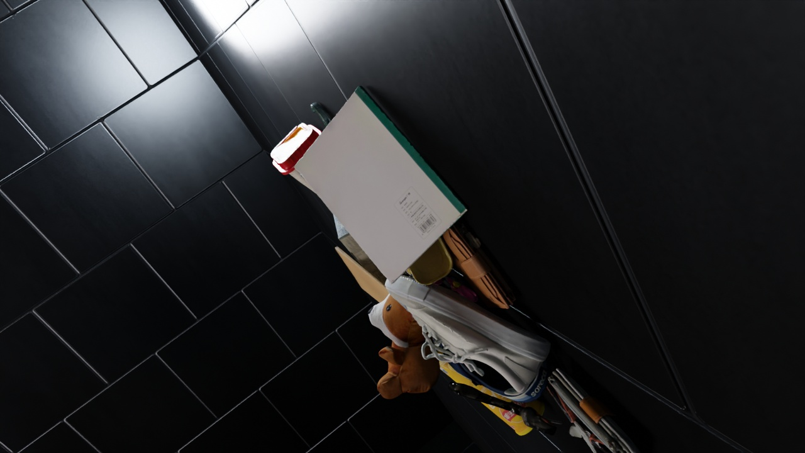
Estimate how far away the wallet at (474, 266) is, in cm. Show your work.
Edges: (450, 227), (504, 309)
True size across the view ≈ 13.0 cm
Size in the image = √((504 − 450)² + (309 − 227)²) = 98 px
Focal length ≈ 580 px
Distance from the camera = focal length × true size ÷ size in the image = 580 × 13.0 ÷ 98 = 76.9 cm
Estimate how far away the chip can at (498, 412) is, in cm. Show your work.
Edges: (440, 368), (544, 411)
True size across the view ≈ 19.7 cm
Size in the image = √((544 − 440)² + (411 − 368)²) = 113 px
Distance from the camera = focal length × true size ÷ size in the image = 580 × 19.7 ÷ 113 = 101.1 cm
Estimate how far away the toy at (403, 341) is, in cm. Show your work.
Edges: (388, 295), (399, 395)
True size across the view ≈ 16.2 cm
Size in the image = √((399 − 388)² + (395 − 295)²) = 101 px
Distance from the camera = focal length × true size ÷ size in the image = 580 × 16.2 ÷ 101 = 93.0 cm
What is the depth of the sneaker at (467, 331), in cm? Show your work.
Edges: (385, 286), (544, 365)
True size across the view ≈ 24.0 cm
Size in the image = √((544 − 385)² + (365 − 286)²) = 178 px
Distance from the camera = focal length × true size ÷ size in the image = 580 × 24.0 ÷ 178 = 78.2 cm
